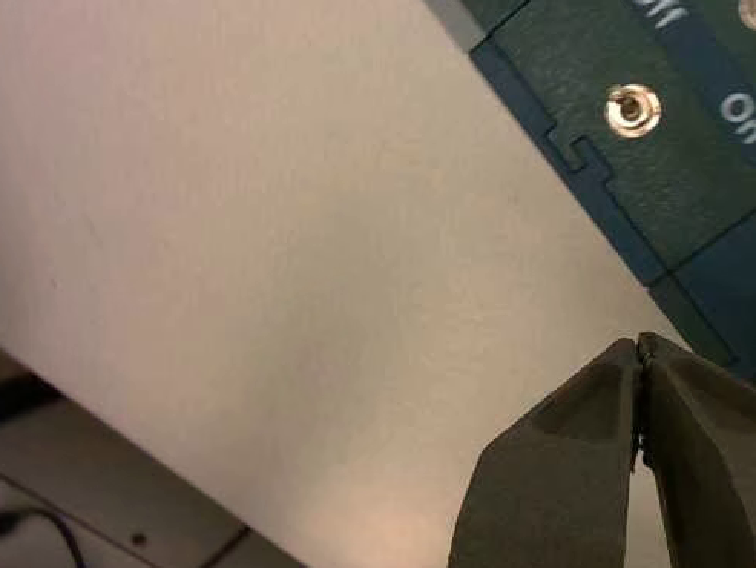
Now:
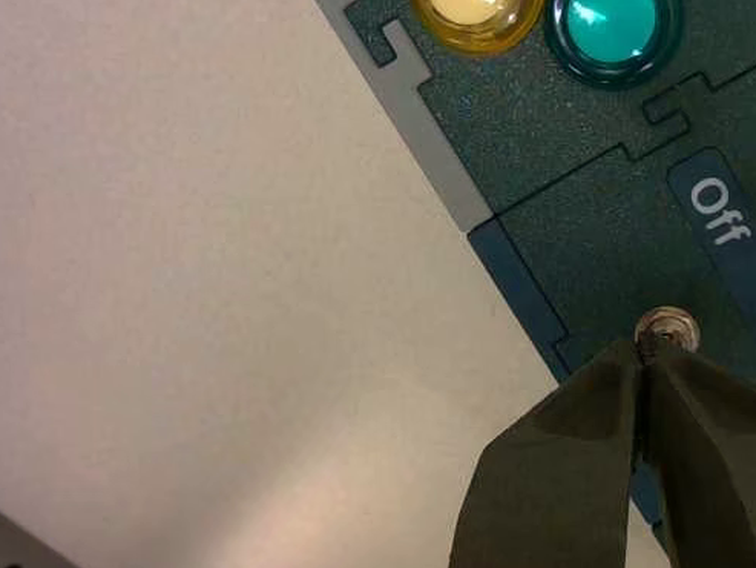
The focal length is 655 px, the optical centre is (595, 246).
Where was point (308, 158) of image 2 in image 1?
[355, 86]
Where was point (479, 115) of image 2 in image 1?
out of view
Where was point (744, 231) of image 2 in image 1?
[681, 11]
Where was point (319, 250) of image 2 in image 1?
[369, 163]
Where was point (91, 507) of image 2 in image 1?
[200, 426]
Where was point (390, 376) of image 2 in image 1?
[436, 268]
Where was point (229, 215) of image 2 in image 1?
[296, 145]
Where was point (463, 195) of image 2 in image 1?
[461, 22]
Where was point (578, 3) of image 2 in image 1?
out of view
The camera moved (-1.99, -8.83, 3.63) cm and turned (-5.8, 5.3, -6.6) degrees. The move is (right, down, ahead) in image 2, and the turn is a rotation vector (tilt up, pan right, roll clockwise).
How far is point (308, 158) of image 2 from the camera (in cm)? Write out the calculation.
In image 1: (355, 86)
Lens distortion: small
Corrected for the turn = (355, 86) rotated by (5.8, -5.3, 6.6) degrees = (300, -27)
Disparity in y = -27 − 158 = -185 px
Pixels from centre = -27 − 246 = -273 px
Depth = (focal length × move down − pixels from centre × move ahead) / disparity = (655 × (-8.83) − (-273) × 3.63) / (-185) = (-5783.65 − (-990.99)) / (-185) = -4792.66 / (-185) = 25.9 cm
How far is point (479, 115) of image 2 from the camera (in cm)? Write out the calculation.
In image 1: out of view, so can't triangulate
Depth by eye ≈ 16.1 cm
